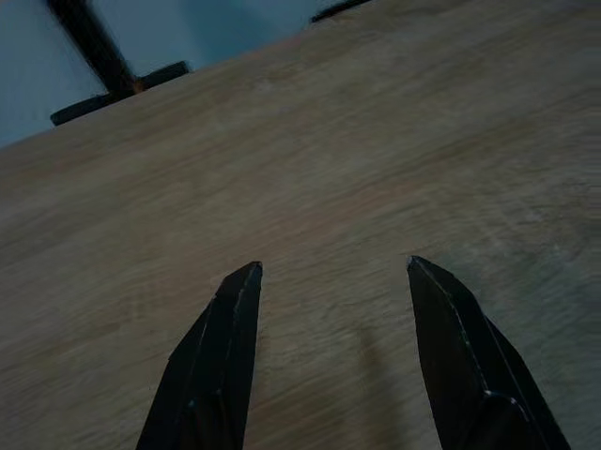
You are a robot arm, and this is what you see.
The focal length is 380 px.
Which one is closer up, the point at (420, 229) or the point at (153, 104)?
Answer: The point at (420, 229) is closest.
depth from camera for the point at (468, 424)
Give it in millimetres.
Answer: The camera is 67 mm from the point at (468, 424).
Along the viewing direction, how far away is the point at (357, 254), in millimetres?
Answer: It's about 205 mm away.
What is the depth value of the point at (312, 332), in millimetres?
Answer: Depth: 183 mm.
the depth at the point at (518, 257), in millimetres?
Answer: 184 mm from the camera.
Could you work out the distance between the point at (468, 424) and the point at (558, 259), in millimetres?
Answer: About 146 mm.
What distance separates the point at (558, 259) from the camera, in millimetres?
Answer: 180 mm or so.
